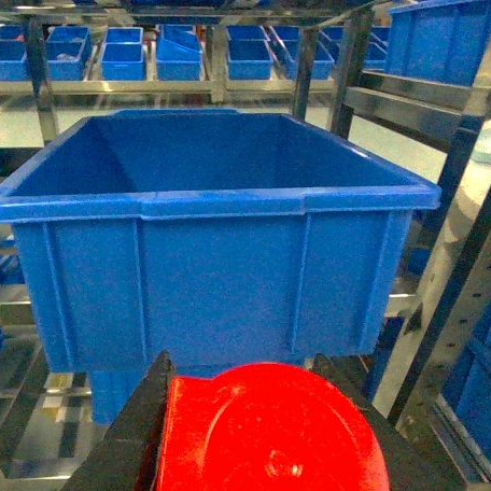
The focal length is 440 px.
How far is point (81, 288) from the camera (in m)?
0.353
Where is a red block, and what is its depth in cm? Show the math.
Position in the image: (269, 442)
Edges: (163, 439), (377, 439)
Apparent size = 377 - 163 = 214 px
Real size ≈ 3.2 cm
Depth = focal length · real size / apparent size = 440 · 3.2 / 214 = 6.6 cm
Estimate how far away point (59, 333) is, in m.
0.374
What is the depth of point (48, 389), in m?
1.002
